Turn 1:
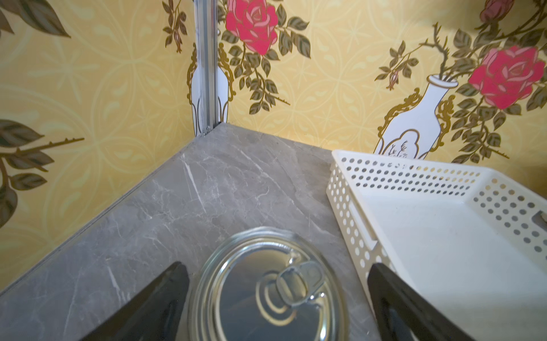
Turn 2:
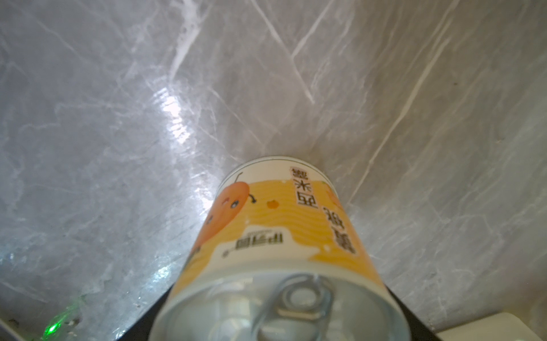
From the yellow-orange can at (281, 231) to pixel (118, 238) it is 4.8 inches.
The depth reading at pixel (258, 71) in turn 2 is 3.3 inches.
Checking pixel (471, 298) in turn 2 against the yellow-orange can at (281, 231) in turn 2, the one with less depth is the yellow-orange can at (281, 231) in turn 2.
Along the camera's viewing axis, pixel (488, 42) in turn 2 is 3.2 inches out.
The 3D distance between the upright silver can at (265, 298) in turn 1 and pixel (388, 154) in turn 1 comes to 20.9 inches.
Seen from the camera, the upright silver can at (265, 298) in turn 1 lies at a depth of 4.2 inches.
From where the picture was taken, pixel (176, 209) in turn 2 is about 4.4 inches away.
